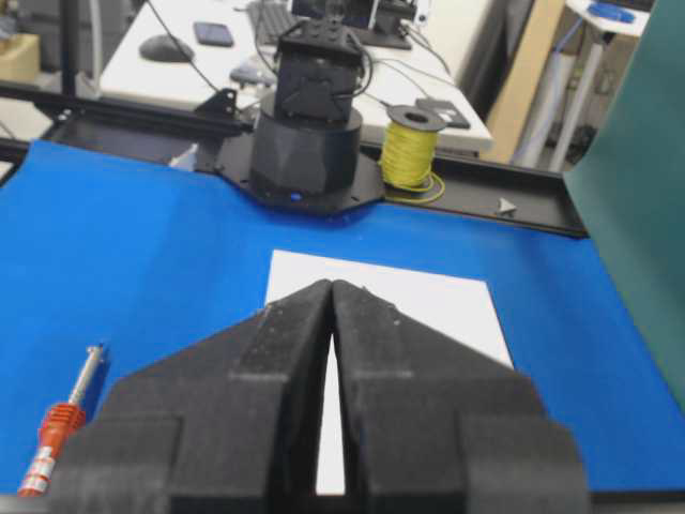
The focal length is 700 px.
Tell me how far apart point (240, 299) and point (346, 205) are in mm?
227

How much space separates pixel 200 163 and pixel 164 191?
0.356 ft

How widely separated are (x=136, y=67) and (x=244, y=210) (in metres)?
0.523

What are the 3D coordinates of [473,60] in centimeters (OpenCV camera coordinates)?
(46.3, -70.6, 237.6)

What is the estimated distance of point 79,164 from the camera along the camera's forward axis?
813 mm

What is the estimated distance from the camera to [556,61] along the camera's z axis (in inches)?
97.48

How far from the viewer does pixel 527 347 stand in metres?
0.658

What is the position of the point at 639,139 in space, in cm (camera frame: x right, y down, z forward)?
(33.3, -14.1, 76.9)

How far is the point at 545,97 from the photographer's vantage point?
2.547m

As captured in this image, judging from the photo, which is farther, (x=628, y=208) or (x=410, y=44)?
(x=410, y=44)

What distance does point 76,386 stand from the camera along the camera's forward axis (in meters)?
0.496

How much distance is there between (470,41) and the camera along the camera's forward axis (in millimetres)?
2365

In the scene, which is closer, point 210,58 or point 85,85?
point 85,85

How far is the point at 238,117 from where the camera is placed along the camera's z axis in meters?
1.031

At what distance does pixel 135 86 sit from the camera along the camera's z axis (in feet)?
3.601

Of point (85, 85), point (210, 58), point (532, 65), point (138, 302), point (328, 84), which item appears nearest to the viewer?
point (138, 302)

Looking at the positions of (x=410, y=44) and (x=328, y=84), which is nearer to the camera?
(x=328, y=84)

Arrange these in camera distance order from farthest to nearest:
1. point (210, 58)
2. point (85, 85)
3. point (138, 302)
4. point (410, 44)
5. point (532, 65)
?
1. point (532, 65)
2. point (410, 44)
3. point (210, 58)
4. point (85, 85)
5. point (138, 302)

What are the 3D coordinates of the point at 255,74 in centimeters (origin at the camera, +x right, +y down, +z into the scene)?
(-14.3, -33.2, 119.9)

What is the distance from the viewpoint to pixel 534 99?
8.471 ft

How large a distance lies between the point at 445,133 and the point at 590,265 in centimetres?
43.2

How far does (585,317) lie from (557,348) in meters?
0.082

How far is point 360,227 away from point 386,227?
3.4 centimetres
